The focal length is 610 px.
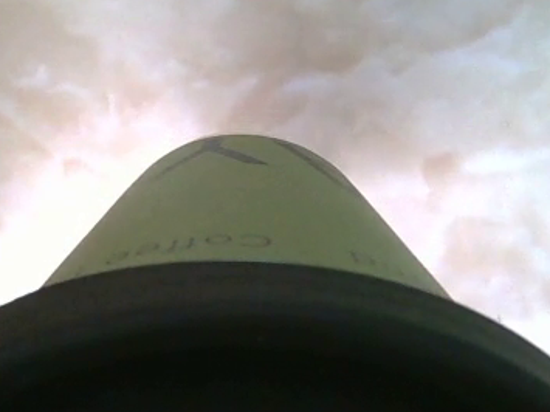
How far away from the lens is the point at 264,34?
7.91 inches

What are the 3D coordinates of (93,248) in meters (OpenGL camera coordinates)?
(-0.026, -0.006, -0.084)

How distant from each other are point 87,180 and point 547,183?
16.0 cm

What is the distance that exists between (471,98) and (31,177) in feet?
0.50

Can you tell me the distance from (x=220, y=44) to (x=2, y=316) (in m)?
0.16

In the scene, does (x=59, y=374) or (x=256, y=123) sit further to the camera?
(x=256, y=123)

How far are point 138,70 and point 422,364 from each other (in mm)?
169

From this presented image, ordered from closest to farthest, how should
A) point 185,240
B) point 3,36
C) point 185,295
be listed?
point 185,295 → point 185,240 → point 3,36

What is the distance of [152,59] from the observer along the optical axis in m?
0.20

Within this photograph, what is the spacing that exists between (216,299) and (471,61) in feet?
0.57

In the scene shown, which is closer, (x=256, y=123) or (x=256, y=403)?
(x=256, y=403)

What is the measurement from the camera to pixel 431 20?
0.659ft

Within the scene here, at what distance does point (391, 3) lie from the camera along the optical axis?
7.85 inches

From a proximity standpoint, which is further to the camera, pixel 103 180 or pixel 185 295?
pixel 103 180

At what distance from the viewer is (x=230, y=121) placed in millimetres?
209

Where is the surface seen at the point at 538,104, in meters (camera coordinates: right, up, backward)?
(0.086, 0.033, -0.210)

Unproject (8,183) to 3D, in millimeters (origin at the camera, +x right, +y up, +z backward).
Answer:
(-95, 8, -213)

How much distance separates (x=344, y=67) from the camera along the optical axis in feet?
0.67

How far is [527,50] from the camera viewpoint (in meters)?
0.20

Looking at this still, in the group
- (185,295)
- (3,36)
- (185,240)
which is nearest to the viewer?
(185,295)

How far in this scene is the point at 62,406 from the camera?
0.06 meters

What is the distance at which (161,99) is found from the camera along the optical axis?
0.675 ft
